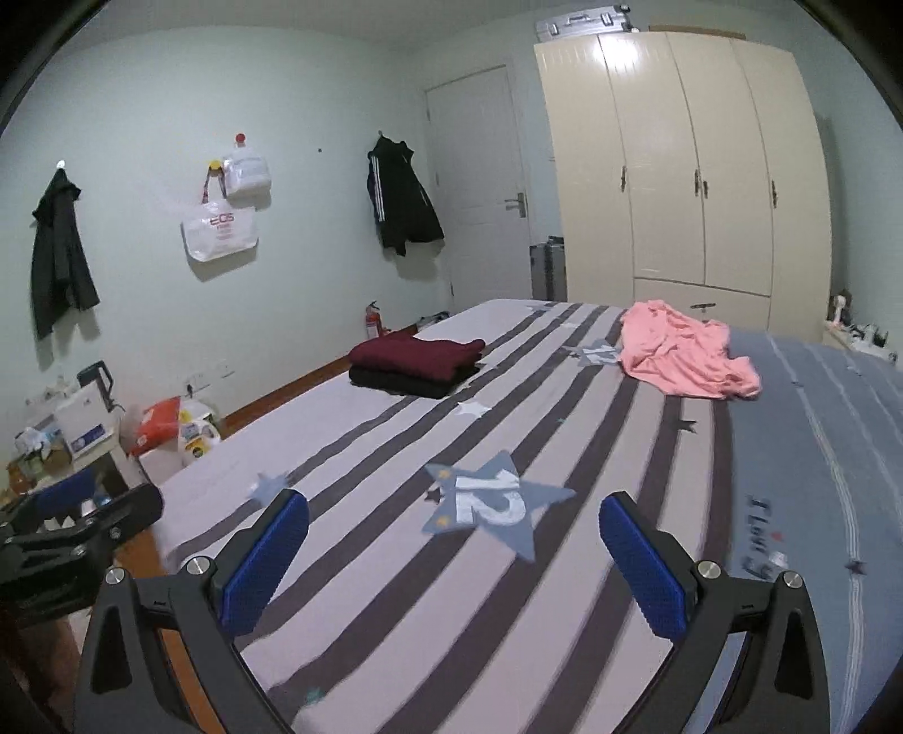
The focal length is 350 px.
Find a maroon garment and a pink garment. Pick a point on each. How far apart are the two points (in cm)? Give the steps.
Maroon garment: at (437, 360), depth ≈ 74.8 cm
Pink garment: at (675, 353), depth ≈ 73.1 cm
Difference across the image ≈ 58.5 cm
Depth difference = 74.8 - 73.1 = 1.7 cm
Distance = √(difference across the image² + depth difference²) = √(58.5² + 1.7²) = 58.5 cm
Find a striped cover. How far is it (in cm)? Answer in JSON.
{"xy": [390, 628], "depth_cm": 28.5}
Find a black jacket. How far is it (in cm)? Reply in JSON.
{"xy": [406, 217], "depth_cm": 232.0}
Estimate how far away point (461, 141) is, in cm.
228.8
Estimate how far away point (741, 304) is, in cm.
127.3
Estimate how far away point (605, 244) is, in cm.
160.9
